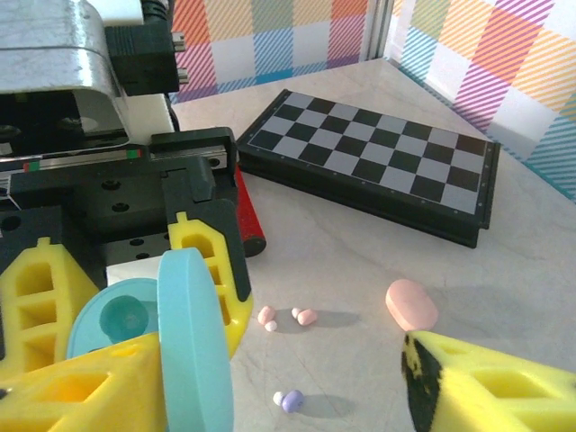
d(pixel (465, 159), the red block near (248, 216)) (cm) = 31.6
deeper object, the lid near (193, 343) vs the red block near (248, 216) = red block
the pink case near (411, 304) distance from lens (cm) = 37.1
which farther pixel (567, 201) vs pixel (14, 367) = pixel (567, 201)
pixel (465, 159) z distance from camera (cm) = 49.6
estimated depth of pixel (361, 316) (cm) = 39.0
